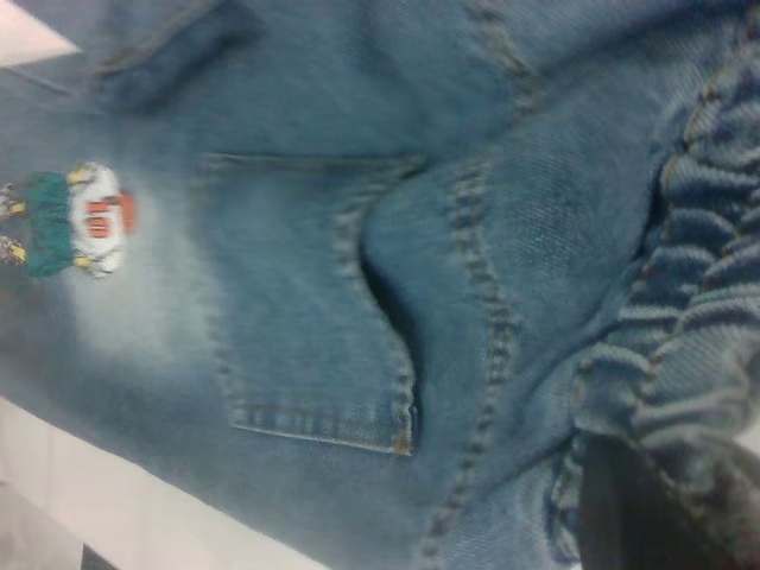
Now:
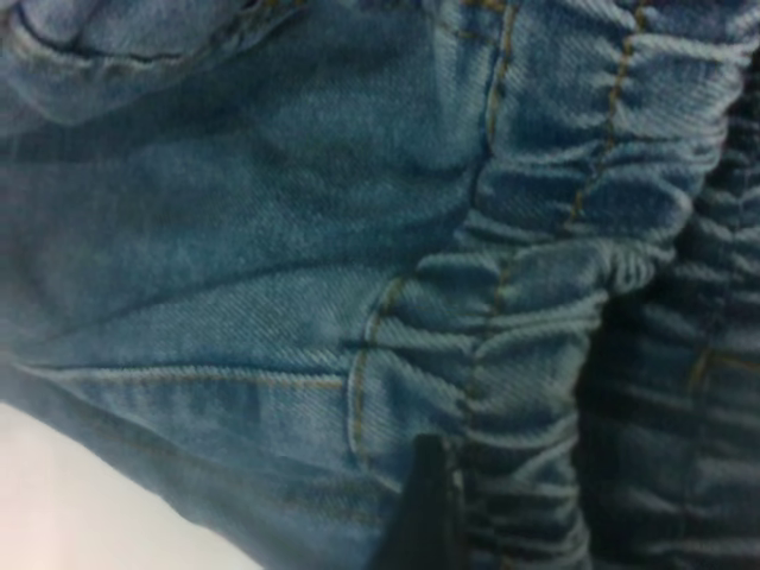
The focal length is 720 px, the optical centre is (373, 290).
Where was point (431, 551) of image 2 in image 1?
on the gripper
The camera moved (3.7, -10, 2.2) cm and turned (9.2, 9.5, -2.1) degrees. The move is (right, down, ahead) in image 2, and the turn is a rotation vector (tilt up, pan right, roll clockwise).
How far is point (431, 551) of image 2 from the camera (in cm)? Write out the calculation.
In image 1: it moves with the camera, so can't triangulate
Estimated depth: about 8.9 cm
